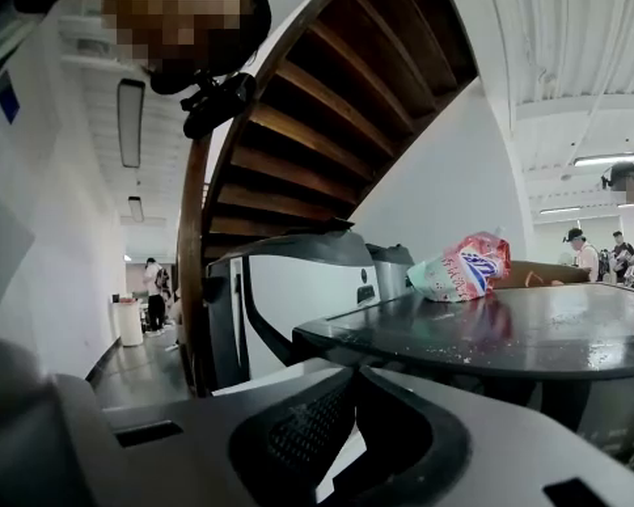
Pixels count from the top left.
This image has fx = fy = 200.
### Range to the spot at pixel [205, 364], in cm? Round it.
148 centimeters

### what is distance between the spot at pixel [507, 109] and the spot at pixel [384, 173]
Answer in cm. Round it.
157 centimeters

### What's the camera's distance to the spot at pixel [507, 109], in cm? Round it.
125 centimeters

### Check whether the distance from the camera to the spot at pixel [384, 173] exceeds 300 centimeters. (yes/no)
No

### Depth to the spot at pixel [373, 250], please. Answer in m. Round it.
1.30 meters

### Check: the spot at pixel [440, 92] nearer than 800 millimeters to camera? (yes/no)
No

